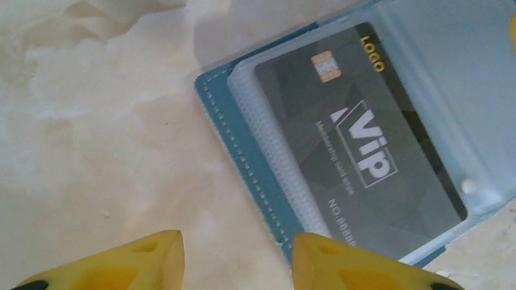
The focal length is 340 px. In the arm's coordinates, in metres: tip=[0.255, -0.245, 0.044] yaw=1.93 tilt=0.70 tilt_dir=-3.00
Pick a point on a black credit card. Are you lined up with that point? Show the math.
Black credit card: pixel (383, 190)
Spot straight below the gripper: (223, 237)
Gap right in the picture ≈ 0.058 m
Gap up in the picture ≈ 0.017 m
Picture right, in the arm's axes = (cos(yaw), sin(yaw)) = (cos(1.93), sin(1.93)) = (-0.352, 0.936)
Picture up, in the arm's axes = (-sin(yaw), cos(yaw)) = (-0.936, -0.352)
Move = gap right × picture right + gap up × picture up = 0.058 × (-0.352, 0.936) + 0.017 × (-0.936, -0.352) = (-0.036, 0.048) m
Target = tip + move = (0.255, -0.245) + (-0.036, 0.048) = (0.219, -0.197) m
Length of the move = √((-0.036)² + 0.048²) = 0.060 m
Lined up (within 0.02 m)? 0.060 ≥ 0.02, so no
